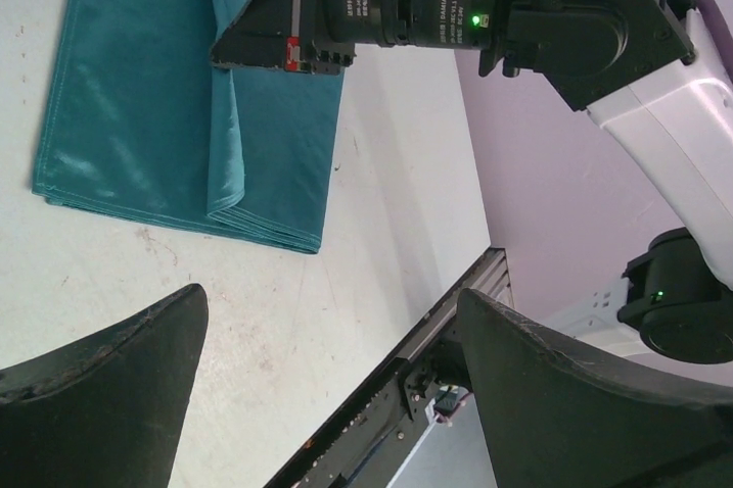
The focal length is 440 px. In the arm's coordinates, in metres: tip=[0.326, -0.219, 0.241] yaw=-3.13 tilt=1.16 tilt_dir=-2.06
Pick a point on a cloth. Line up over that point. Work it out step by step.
Cloth: at (188, 146)
Spot straight below the gripper: (85, 284)
Error right in the image: about 0.075 m
Error up in the image: about 0.113 m
Image right, in the arm's axes = (cos(yaw), sin(yaw)) = (cos(-3.13), sin(-3.13)) = (-1.000, -0.012)
Image up, in the arm's axes = (-sin(yaw), cos(yaw)) = (0.012, -1.000)
Move = error right * image right + error up * image up = 0.075 * (-1.000, -0.012) + 0.113 * (0.012, -1.000) = (-0.074, -0.114) m
New position = tip + move = (0.326, -0.219) + (-0.074, -0.114) = (0.252, -0.333) m
Distance to move = sqrt((-0.074)^2 + (-0.114)^2) = 0.136 m
Lined up already (within 0.02 m)? 0.136 >= 0.02, so no
